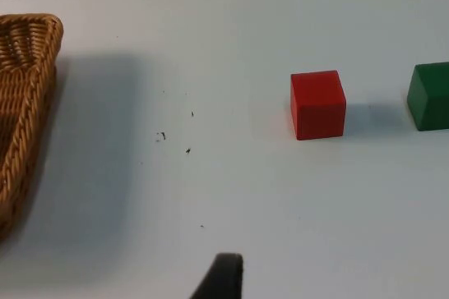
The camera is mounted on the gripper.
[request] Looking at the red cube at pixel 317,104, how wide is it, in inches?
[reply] 2.1 in
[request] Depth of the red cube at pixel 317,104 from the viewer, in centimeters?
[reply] 47.3 cm
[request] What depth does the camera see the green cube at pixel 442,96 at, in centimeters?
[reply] 47.2 cm
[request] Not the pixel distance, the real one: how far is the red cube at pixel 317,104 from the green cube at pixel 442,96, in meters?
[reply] 0.116 m
